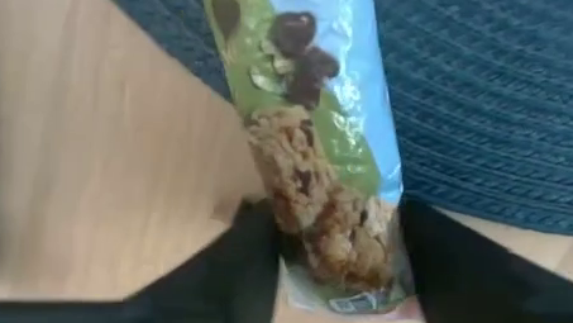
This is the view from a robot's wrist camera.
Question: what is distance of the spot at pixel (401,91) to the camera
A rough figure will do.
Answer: 0.09m

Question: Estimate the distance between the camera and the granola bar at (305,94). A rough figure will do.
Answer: 0.07m

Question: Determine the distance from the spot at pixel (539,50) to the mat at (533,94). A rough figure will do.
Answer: 0.01m

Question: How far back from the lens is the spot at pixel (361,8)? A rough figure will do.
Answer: 0.07m

